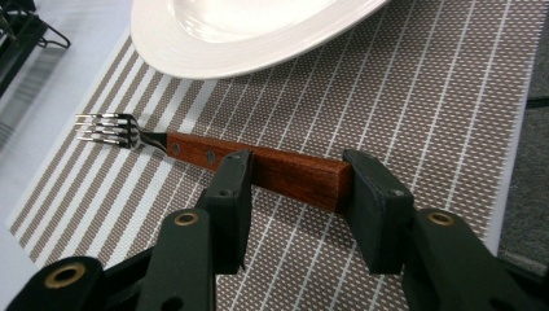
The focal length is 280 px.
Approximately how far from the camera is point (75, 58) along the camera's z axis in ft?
0.965

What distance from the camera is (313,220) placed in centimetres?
12.2

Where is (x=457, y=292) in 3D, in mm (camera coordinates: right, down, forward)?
(32, 24, 49)

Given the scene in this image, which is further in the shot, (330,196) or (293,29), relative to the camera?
(293,29)

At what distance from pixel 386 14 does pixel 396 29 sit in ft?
0.039

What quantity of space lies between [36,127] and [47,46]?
5.44 inches

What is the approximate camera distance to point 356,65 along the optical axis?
0.467 ft

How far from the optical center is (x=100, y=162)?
0.205 m

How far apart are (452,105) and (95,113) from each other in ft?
0.831

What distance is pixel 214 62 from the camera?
0.138m

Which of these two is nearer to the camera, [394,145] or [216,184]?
[216,184]

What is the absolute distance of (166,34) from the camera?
0.172 m

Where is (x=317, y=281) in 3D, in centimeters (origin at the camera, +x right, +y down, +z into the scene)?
(1.8, 5.0, 11.2)

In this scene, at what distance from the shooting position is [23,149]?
0.877 ft

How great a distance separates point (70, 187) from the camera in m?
0.210

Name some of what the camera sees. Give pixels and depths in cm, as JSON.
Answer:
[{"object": "striped mat", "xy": [413, 97], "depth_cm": 12.4}]

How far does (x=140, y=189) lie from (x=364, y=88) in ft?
0.471

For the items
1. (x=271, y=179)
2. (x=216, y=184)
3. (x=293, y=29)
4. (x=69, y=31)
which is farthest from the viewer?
(x=69, y=31)
